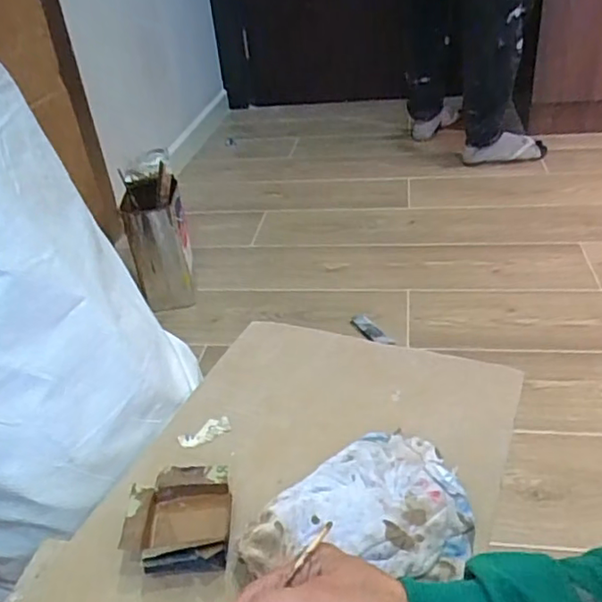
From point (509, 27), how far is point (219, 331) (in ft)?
4.644

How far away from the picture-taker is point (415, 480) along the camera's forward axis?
46.8 cm

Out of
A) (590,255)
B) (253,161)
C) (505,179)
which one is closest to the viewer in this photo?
(590,255)

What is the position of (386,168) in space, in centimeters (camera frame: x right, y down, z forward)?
(26.9, -41.8, 190.9)

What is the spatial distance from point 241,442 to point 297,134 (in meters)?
1.826

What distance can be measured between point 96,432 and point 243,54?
1823 millimetres

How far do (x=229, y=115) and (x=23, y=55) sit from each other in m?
1.336

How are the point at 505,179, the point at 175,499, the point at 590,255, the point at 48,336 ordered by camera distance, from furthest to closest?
1. the point at 505,179
2. the point at 590,255
3. the point at 48,336
4. the point at 175,499

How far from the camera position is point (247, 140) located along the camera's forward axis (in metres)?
2.169

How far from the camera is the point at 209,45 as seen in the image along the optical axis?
203.6cm

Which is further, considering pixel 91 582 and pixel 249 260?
pixel 249 260

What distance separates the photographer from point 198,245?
1554mm

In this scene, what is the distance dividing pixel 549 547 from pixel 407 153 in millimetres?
1476

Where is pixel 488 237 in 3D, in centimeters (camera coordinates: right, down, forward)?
(45.8, -15.6, 148.5)

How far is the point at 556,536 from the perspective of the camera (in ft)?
2.655

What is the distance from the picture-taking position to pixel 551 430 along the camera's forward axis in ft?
3.133

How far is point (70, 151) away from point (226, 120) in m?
1.141

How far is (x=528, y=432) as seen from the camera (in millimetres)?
949

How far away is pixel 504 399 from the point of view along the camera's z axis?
1.807 feet

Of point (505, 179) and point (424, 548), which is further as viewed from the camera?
point (505, 179)

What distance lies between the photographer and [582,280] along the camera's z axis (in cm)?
131.0

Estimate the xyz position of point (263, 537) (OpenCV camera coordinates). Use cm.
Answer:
(-2.7, 16.6, 42.6)

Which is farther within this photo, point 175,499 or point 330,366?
point 330,366
